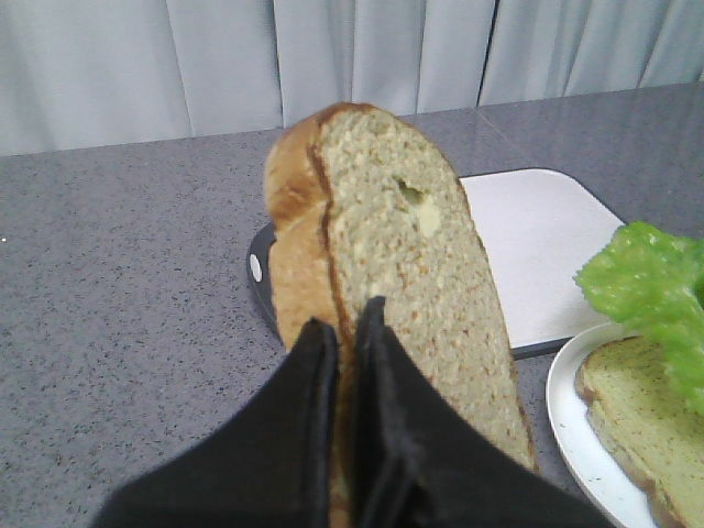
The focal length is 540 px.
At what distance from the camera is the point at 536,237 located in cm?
51.1

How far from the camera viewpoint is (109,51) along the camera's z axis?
1.978ft

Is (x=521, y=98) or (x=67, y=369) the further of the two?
(x=521, y=98)

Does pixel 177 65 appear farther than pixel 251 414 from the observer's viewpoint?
Yes

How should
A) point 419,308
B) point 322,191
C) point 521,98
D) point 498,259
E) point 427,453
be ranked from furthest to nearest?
1. point 521,98
2. point 498,259
3. point 419,308
4. point 322,191
5. point 427,453

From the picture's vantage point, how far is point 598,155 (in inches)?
25.71

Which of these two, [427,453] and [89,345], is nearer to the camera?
[427,453]

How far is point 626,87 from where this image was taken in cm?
82.6

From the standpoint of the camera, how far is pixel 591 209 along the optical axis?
0.55 metres

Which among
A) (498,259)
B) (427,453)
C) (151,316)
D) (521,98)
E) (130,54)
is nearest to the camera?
(427,453)

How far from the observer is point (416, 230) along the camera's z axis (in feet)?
0.54

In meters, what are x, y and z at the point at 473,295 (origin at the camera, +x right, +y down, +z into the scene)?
(0.041, 0.019, 0.185)

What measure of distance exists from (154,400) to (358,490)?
30.9 centimetres

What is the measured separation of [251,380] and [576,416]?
0.22 meters

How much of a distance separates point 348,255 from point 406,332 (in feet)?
0.10

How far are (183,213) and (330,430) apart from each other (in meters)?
0.48

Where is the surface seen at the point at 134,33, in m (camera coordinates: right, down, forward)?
(-0.239, -0.226, 0.596)

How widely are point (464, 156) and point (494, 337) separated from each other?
485 mm

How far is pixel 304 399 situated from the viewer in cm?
8.4

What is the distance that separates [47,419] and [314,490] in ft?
1.19

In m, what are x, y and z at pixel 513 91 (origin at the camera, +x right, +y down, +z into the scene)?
(0.230, -0.212, 0.778)

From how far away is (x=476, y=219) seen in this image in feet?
1.75

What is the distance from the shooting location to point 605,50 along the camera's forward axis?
0.77 metres
